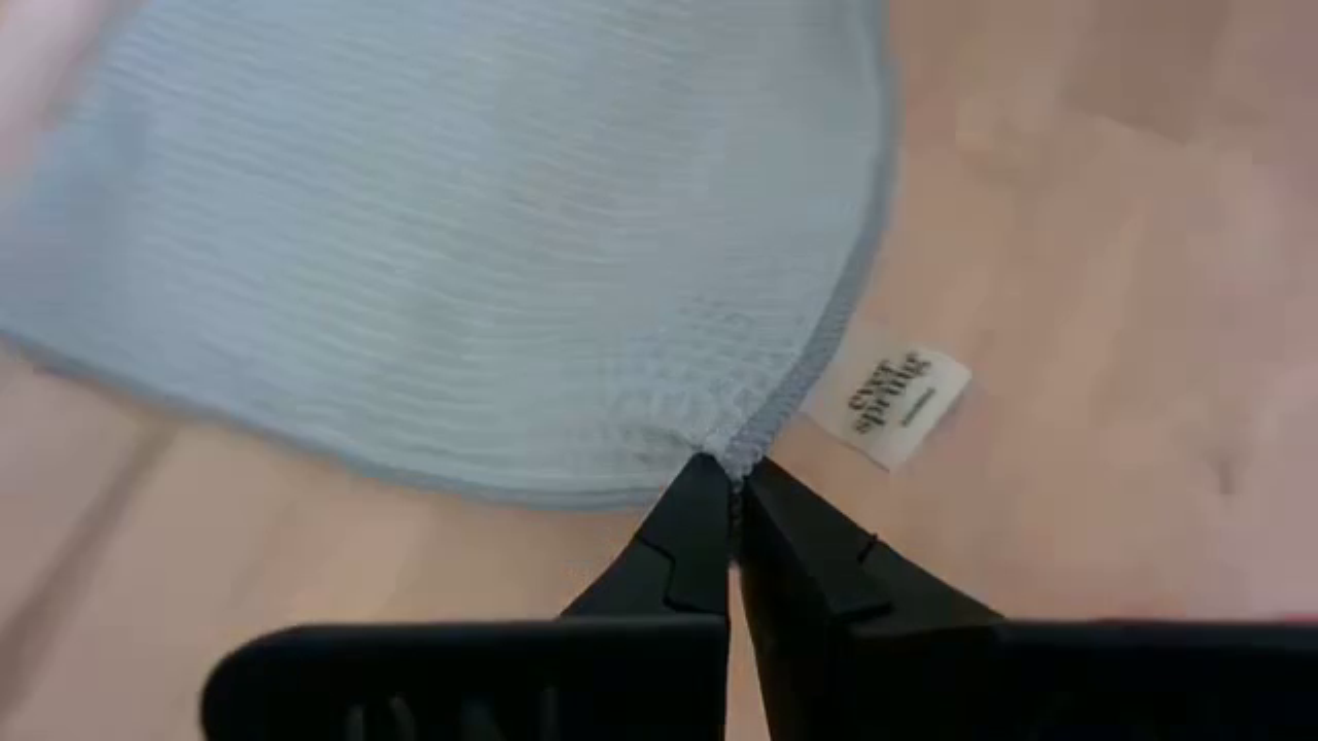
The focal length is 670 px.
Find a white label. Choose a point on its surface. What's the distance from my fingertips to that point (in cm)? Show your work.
Where the fingertips would meet: pixel (726, 493), depth ≈ 11.0 cm
White label: pixel (903, 396), depth ≈ 23.6 cm
Ahead = object depth - fingertip depth = 23.6 - 11.0 = 12.6 cm
Right of the fingertips ≈ 7.4 cm
Down from the fingertips ≈ -1.2 cm
Distance = √(ahead² + right² + down²) = √(12.6² + 7.4² + (-1.2)²) = 14.7 cm
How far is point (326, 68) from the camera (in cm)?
26.2
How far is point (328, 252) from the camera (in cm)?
24.4
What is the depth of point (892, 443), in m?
0.23
